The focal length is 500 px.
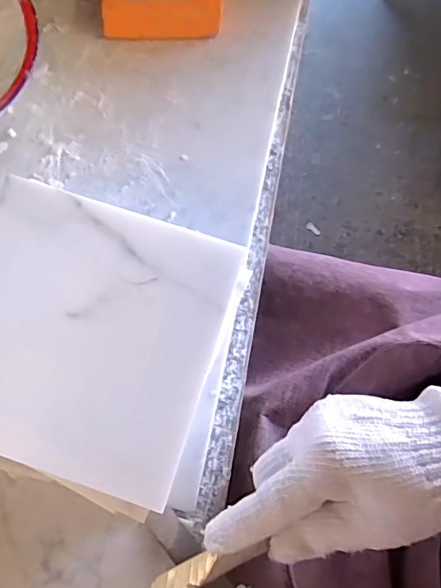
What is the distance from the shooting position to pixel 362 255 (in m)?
1.234

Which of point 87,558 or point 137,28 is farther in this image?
point 137,28

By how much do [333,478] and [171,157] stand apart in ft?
0.820

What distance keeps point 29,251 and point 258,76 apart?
24.2cm

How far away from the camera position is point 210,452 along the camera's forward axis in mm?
329

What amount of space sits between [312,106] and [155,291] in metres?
1.166

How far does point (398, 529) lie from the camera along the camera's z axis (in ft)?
0.852

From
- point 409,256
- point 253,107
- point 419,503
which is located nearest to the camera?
point 419,503

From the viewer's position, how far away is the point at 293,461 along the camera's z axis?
0.270 meters

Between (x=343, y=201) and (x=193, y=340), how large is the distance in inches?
41.87

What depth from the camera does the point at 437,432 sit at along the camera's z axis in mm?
267

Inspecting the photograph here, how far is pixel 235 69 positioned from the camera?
1.346 ft

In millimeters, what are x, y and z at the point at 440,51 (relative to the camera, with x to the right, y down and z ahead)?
(545, -607, 1343)

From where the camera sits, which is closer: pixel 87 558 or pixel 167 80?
pixel 87 558

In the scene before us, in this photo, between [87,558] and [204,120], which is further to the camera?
[204,120]

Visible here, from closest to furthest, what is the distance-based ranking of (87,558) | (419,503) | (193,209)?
1. (419,503)
2. (87,558)
3. (193,209)

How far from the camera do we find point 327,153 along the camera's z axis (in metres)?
1.297

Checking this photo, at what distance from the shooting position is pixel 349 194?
4.168 feet

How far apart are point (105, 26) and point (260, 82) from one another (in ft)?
0.432

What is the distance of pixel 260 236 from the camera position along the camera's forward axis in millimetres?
384

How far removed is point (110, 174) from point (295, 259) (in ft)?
0.702

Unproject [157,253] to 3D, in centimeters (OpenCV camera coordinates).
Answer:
(-3.8, -2.3, 29.2)

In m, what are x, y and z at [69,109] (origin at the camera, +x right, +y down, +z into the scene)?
(-0.119, -0.143, 0.384)
